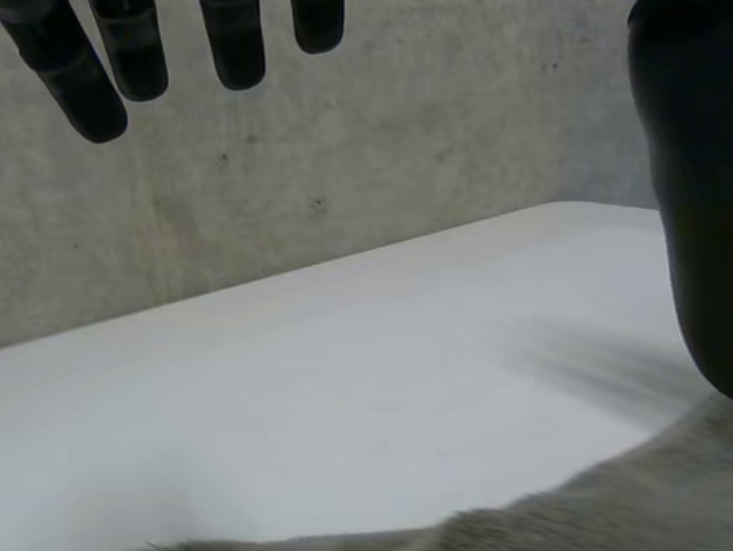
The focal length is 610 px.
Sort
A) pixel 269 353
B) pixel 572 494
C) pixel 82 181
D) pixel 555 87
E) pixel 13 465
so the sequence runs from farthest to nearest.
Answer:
pixel 555 87, pixel 82 181, pixel 269 353, pixel 13 465, pixel 572 494

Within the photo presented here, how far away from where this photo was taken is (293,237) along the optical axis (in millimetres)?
757

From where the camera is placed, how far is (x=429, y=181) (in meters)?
0.853

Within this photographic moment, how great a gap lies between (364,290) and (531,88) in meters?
0.471

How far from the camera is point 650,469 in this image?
1.018ft

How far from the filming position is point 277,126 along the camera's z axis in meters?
0.716

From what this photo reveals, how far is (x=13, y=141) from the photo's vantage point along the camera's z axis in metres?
0.573

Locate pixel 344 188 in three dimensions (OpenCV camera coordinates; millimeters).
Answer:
(-29, -113, 782)

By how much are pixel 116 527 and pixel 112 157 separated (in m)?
0.430

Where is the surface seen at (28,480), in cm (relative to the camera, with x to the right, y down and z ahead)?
(-20.4, 12.4, 35.6)

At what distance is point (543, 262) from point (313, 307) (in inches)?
10.15

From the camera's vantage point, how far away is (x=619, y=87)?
3.344 feet

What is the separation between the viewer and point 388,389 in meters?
0.423

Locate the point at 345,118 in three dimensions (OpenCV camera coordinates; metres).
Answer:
(-0.027, -0.198, 0.763)

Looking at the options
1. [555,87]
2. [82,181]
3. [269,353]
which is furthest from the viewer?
[555,87]

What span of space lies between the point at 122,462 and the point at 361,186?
0.509 m

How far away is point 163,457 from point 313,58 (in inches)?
20.41

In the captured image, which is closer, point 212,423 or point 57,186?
point 212,423

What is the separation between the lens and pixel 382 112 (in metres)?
0.790

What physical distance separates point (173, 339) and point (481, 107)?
555 mm

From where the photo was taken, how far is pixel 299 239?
2.499ft

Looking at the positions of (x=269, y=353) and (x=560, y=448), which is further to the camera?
(x=269, y=353)

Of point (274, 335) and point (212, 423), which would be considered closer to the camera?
point (212, 423)
